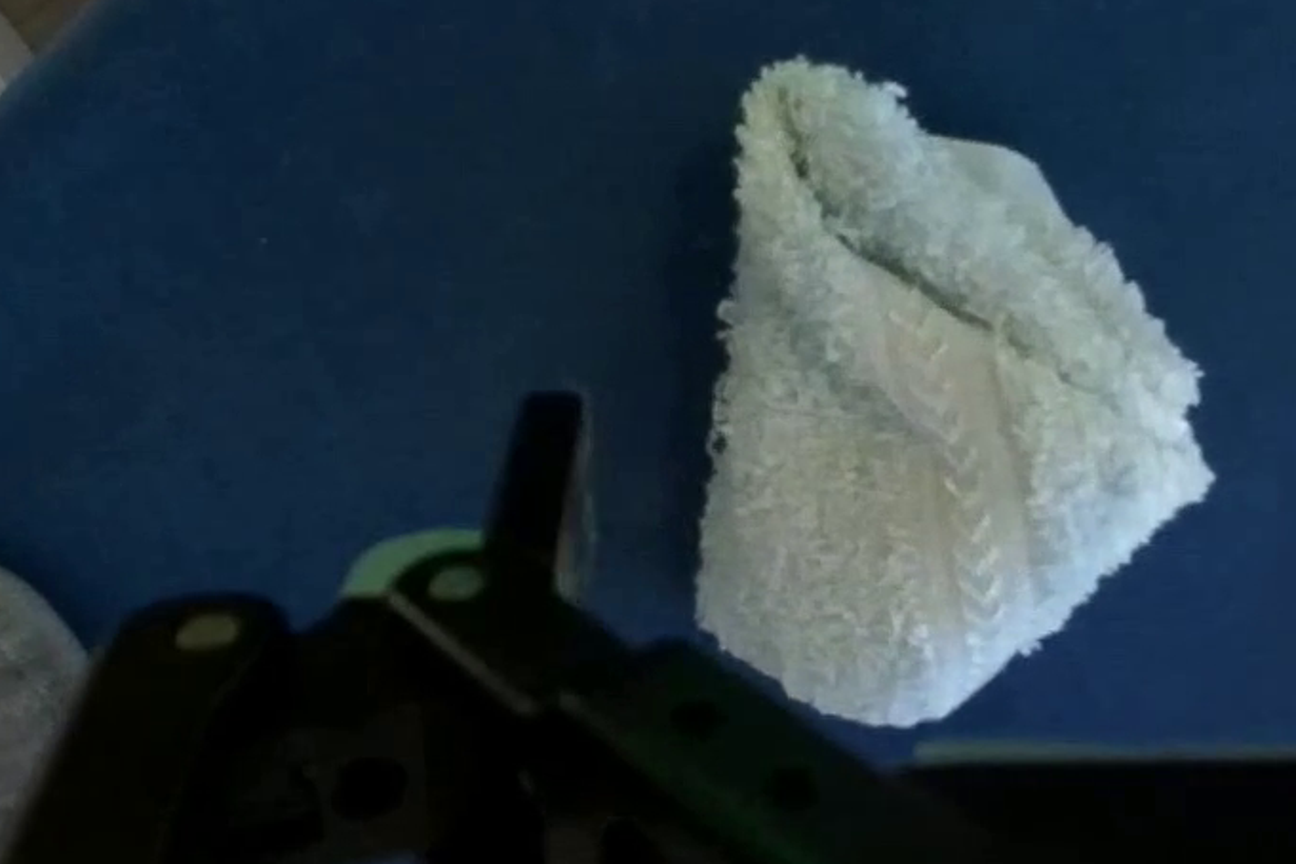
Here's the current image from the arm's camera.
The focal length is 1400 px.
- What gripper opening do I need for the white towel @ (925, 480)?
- Roughly 0.077 metres.
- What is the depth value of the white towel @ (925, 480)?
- It's 0.217 metres away.
